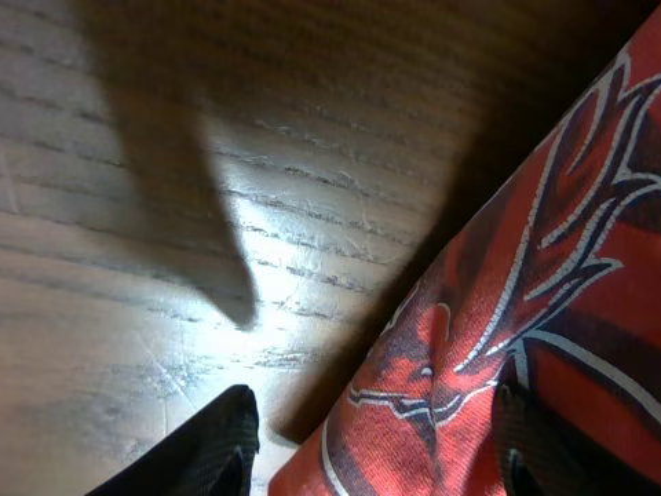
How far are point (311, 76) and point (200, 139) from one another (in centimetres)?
2.2

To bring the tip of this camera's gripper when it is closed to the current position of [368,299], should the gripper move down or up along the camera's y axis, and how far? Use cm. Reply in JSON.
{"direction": "up", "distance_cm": 2.1}

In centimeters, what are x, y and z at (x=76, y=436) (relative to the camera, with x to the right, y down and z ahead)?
(-6.4, 4.7, 11.9)

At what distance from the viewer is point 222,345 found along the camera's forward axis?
10.9 centimetres

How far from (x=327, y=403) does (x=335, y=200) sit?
6.5 centimetres

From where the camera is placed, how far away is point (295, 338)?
112 mm

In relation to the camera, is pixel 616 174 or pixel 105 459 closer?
pixel 616 174

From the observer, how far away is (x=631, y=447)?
6.6cm

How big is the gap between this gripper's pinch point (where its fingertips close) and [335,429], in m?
0.021

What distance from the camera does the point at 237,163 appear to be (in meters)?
0.084

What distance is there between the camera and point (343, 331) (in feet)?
0.369

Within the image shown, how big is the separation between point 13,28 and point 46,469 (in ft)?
0.358

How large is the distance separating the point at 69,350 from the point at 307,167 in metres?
0.067

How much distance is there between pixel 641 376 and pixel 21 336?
0.118 meters

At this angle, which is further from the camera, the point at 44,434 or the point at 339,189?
the point at 44,434

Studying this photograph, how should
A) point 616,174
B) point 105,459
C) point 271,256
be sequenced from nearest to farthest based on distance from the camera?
point 616,174, point 271,256, point 105,459

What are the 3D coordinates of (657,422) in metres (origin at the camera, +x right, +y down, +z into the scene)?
(0.050, 0.027, 0.064)

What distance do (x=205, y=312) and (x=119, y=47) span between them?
0.180 ft

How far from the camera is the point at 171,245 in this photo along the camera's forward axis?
0.092 m

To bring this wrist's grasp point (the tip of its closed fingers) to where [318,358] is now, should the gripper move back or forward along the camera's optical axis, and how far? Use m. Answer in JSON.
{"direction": "forward", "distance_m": 0.022}

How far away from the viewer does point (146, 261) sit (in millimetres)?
93

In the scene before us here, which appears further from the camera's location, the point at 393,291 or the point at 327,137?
the point at 393,291

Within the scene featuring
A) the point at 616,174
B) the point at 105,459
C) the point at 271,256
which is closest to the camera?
the point at 616,174

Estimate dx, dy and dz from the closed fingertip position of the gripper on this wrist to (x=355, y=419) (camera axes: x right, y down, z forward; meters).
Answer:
(-0.003, 0.007, 0.012)

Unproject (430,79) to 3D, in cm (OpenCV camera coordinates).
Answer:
(1.8, -3.1, 8.0)

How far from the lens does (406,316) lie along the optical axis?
10.1 centimetres

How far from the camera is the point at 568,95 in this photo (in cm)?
8.5
